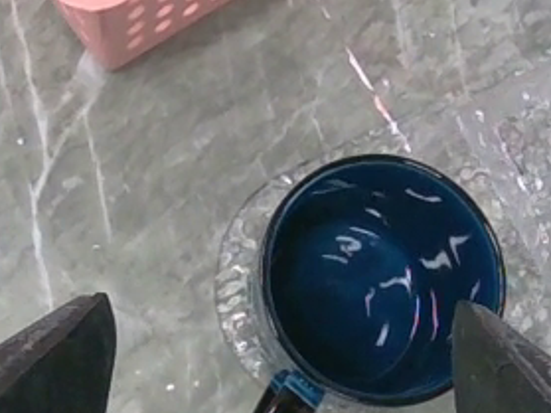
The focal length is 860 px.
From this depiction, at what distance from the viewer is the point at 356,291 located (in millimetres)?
372

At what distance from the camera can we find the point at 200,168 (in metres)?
0.390

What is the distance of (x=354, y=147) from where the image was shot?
40.3 centimetres

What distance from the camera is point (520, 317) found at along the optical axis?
0.392m

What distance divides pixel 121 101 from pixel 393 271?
0.145 metres

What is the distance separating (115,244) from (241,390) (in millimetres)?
84

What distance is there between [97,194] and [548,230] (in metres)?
0.211

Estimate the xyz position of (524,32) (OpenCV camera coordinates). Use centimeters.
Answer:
(12.7, -8.9, 43.1)

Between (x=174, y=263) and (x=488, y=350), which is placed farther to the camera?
(x=174, y=263)

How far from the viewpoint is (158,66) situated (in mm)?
399

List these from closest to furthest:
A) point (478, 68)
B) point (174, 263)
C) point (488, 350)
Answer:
point (488, 350) → point (174, 263) → point (478, 68)

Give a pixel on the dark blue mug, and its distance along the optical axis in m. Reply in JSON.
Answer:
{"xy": [380, 273], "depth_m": 0.370}

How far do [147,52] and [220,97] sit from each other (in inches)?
1.57

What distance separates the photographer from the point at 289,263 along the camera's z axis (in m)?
0.366

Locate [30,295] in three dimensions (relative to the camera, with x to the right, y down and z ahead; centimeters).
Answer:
(-10.3, 3.8, 36.6)

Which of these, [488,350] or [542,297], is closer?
[488,350]

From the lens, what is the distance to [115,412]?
1.180 ft

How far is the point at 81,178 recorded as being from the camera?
38.1 centimetres
